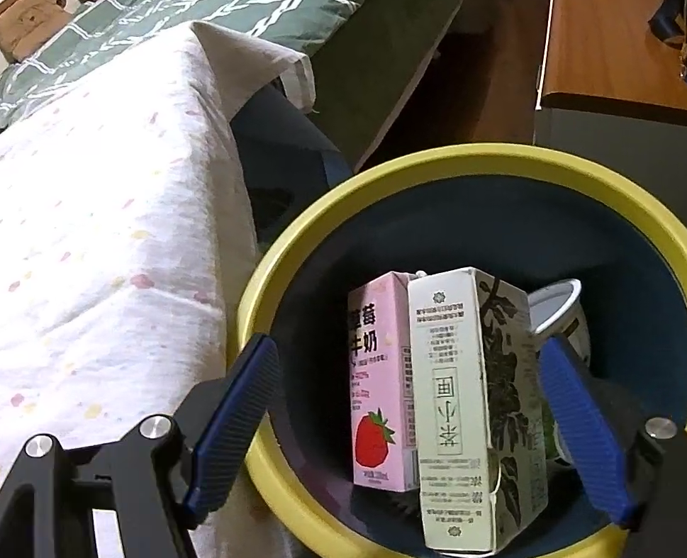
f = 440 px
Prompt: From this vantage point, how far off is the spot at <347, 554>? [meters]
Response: The spot at <347, 554> has a depth from the camera of 0.139m.

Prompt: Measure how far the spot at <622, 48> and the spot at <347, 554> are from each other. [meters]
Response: Measured in 3D, the distance from the spot at <622, 48> to the spot at <347, 554> is 0.693m.

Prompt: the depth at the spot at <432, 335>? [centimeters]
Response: The camera is separated from the spot at <432, 335> by 17.6cm.

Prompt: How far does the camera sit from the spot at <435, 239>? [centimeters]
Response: Relative to the camera, the spot at <435, 239> sits at a depth of 27.4cm.

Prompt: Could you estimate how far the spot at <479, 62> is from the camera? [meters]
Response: In this image, the depth of the spot at <479, 62> is roughly 1.655m.

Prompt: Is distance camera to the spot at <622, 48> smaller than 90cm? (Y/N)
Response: Y

